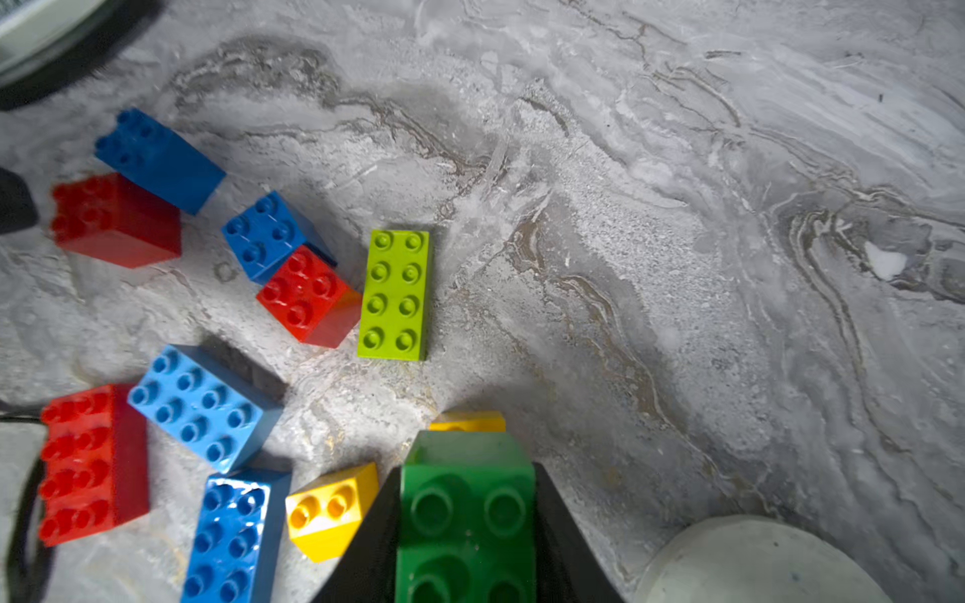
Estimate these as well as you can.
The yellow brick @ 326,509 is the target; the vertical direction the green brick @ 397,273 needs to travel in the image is down.
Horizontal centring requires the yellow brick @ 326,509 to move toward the right.
